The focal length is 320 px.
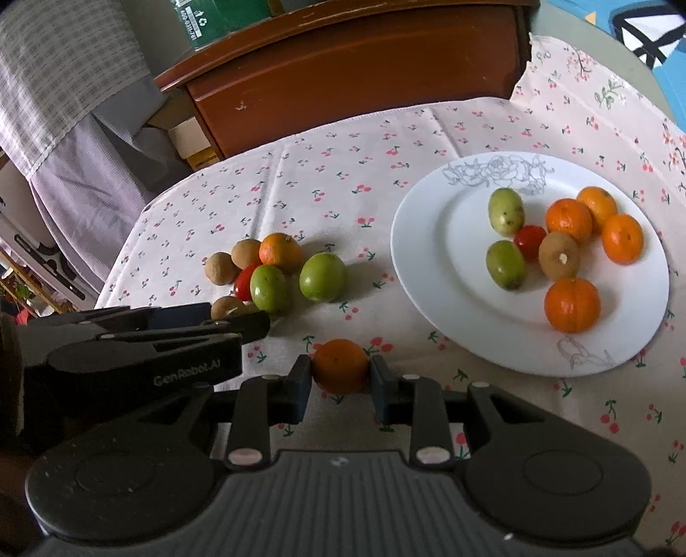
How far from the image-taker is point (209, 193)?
1.247 feet

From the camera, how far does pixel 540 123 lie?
0.280 meters

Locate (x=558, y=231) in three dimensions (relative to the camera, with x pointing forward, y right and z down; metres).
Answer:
(0.159, 0.134, -0.034)

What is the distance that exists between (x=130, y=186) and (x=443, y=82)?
57.0cm

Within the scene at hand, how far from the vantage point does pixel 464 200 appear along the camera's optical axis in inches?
9.12

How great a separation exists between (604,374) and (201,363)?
8.04 inches

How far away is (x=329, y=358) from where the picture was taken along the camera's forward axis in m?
0.136

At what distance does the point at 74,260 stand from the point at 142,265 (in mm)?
476

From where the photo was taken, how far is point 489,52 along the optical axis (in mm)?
285

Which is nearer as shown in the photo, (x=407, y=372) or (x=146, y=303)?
(x=407, y=372)

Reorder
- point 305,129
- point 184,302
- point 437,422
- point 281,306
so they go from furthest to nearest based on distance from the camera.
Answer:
1. point 305,129
2. point 184,302
3. point 281,306
4. point 437,422

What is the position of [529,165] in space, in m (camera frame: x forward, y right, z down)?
(0.229, 0.167, -0.107)

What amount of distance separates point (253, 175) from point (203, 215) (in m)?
0.078

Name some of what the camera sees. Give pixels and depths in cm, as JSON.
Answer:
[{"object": "white plate", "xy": [429, 266], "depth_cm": 19.7}, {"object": "orange", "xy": [341, 364], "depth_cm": 13.4}]

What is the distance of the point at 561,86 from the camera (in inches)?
9.15

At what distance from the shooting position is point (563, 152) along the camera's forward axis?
244mm

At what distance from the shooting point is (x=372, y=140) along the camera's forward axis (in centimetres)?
33.4

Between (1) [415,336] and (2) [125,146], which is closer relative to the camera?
(1) [415,336]
